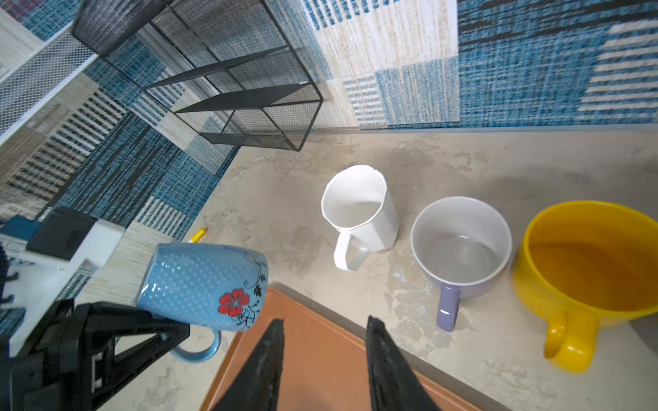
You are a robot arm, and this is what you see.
<question>sideways offset the yellow mug located at (583, 256) vs gripper
In cm, please.</question>
<answer>Right by 25.8 centimetres.</answer>
<question>tcp to the blue flowered mug located at (203, 284) along the approach axis, how far
In cm, please.</question>
<answer>10.1 centimetres.</answer>
<question>quick check: the purple mug located at (459, 245) left or right of the tool tip</question>
<answer>Right.</answer>
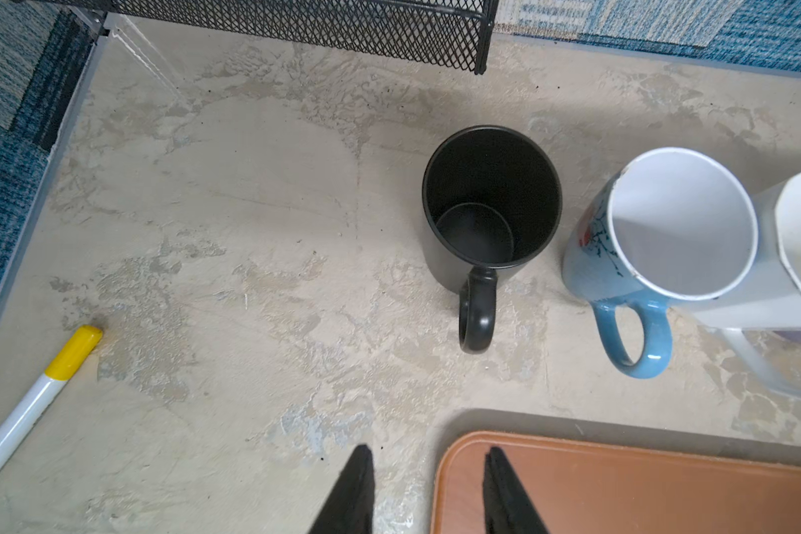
<question>sideways offset the upright black mug located at (490, 204) vs gripper
In cm, please.</question>
<answer>Right by 4.5 centimetres.</answer>
<question>tcp to the upright black mug located at (490, 204) along the approach axis, how far
In cm, please.</question>
<answer>21.2 centimetres.</answer>
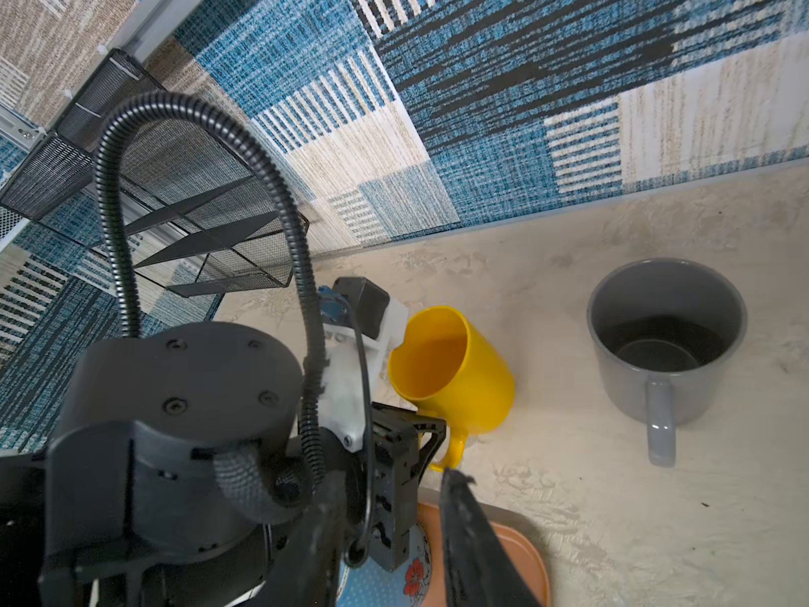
<question>sideways offset the grey mug located at (664, 342) vs gripper
In cm, please.</question>
<answer>Right by 23.7 centimetres.</answer>
<question>tcp to the grey mug located at (664, 342) along the approach axis, how far
In cm, please.</question>
<answer>18.3 centimetres.</answer>
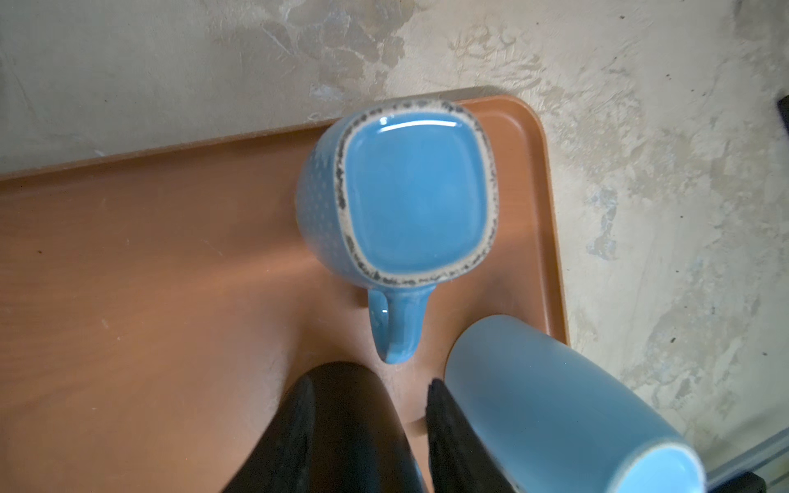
<question>sideways offset the orange tray located at (128, 256) vs gripper
In cm, please.</question>
<answer>Left by 13.9 centimetres.</answer>
<question>tcp to the blue mug located at (410, 192) along the approach axis, how far
In cm, please.</question>
<answer>1.6 centimetres.</answer>
